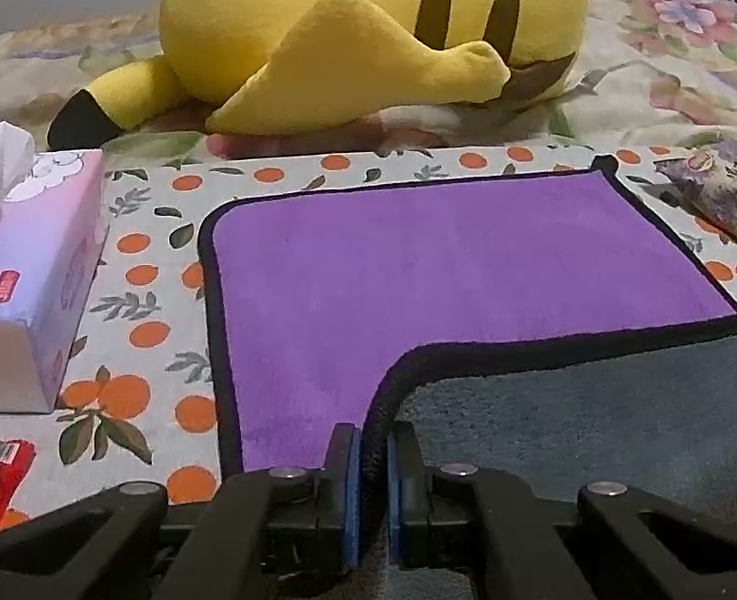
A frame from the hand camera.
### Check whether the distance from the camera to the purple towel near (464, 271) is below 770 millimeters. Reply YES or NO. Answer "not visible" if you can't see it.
YES

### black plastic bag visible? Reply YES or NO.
NO

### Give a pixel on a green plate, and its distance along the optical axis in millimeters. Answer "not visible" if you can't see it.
not visible

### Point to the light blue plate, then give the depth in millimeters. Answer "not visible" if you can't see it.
not visible

